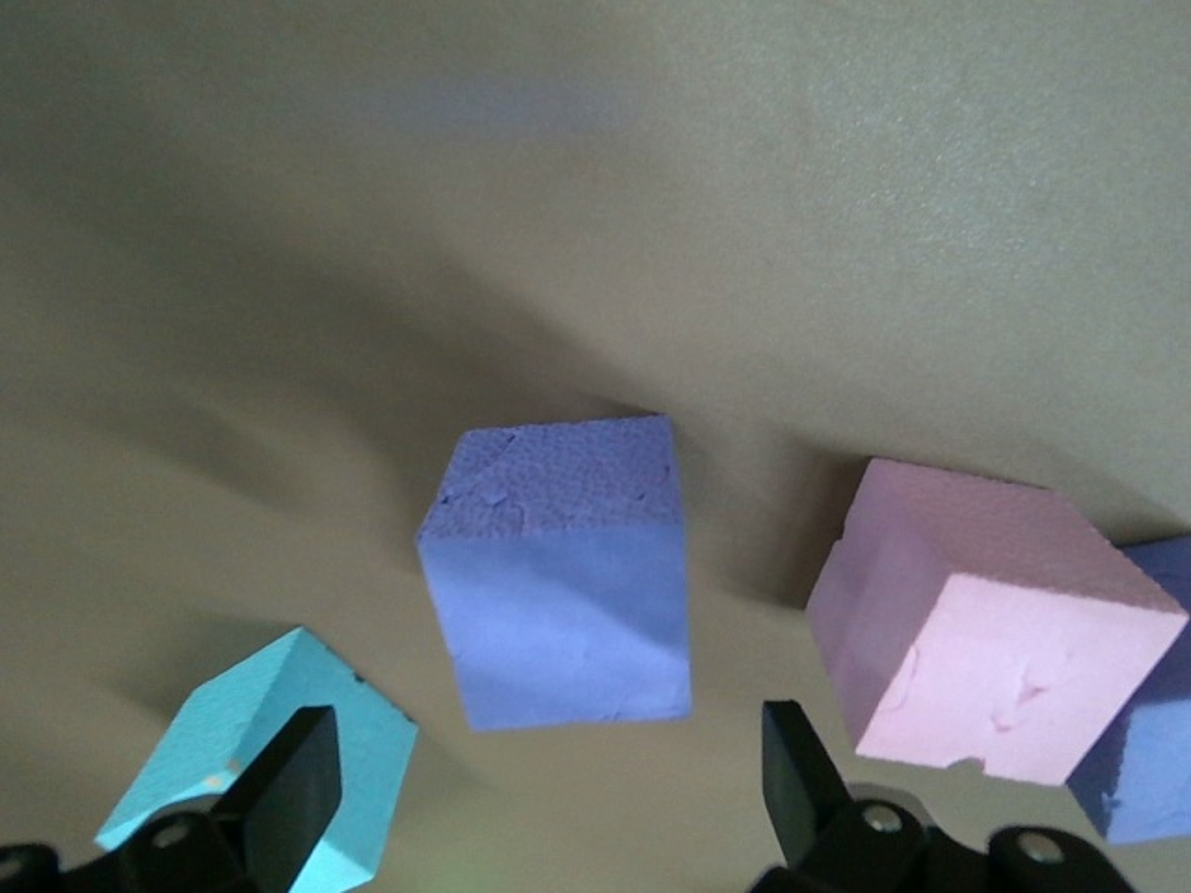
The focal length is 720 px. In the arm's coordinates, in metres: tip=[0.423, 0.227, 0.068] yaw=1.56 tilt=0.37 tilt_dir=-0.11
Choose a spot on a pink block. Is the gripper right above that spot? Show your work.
Pink block: pixel (985, 635)
Where the gripper would land: (556, 668)
Error right in the picture ≈ 0.101 m
Error up in the picture ≈ 0.011 m
Picture right, in the arm's axes = (cos(yaw), sin(yaw)) = (cos(1.56), sin(1.56)) = (0.011, 1.000)
Picture up, in the arm's axes = (-sin(yaw), cos(yaw)) = (-1.000, 0.011)
Move = error right × picture right + error up × picture up = 0.101 × (0.011, 1.000) + 0.011 × (-1.000, 0.011) = (-0.010, 0.101) m
Goal = tip + move = (0.423, 0.227) + (-0.010, 0.101) = (0.413, 0.328) m
Length of the move = √((-0.010)² + 0.101²) = 0.101 m
Lined up (within 0.02 m)? 0.101 ≥ 0.02, so no
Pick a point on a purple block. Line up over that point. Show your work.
Purple block: pixel (559, 579)
Where the gripper would land: (556, 668)
Error right in the picture ≈ 0.001 m
Error up in the picture ≈ 0.027 m
Picture right, in the arm's axes = (cos(yaw), sin(yaw)) = (cos(1.56), sin(1.56)) = (0.011, 1.000)
Picture up, in the arm's axes = (-sin(yaw), cos(yaw)) = (-1.000, 0.011)
Move = error right × picture right + error up × picture up = 0.001 × (0.011, 1.000) + 0.027 × (-1.000, 0.011) = (-0.027, 0.001) m
Goal = tip + move = (0.423, 0.227) + (-0.027, 0.001) = (0.396, 0.228) m
Length of the move = √((-0.027)² + 0.001²) = 0.027 m
Already lined up (within 0.02 m)? 0.027 ≥ 0.02, so no
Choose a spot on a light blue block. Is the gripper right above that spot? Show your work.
Light blue block: pixel (235, 722)
Where the gripper would land: (556, 668)
Error right in the picture ≈ -0.103 m
Error up in the picture ≈ -0.044 m
Picture right, in the arm's axes = (cos(yaw), sin(yaw)) = (cos(1.56), sin(1.56)) = (0.011, 1.000)
Picture up, in the arm's axes = (-sin(yaw), cos(yaw)) = (-1.000, 0.011)
Move = error right × picture right + error up × picture up = -0.103 × (0.011, 1.000) + (-0.044) × (-1.000, 0.011) = (0.043, -0.103) m
Goal = tip + move = (0.423, 0.227) + (0.043, -0.103) = (0.466, 0.124) m
Length of the move = √(0.043² + (-0.103)²) = 0.112 m
Lined up (within 0.02 m)? 0.112 ≥ 0.02, so no
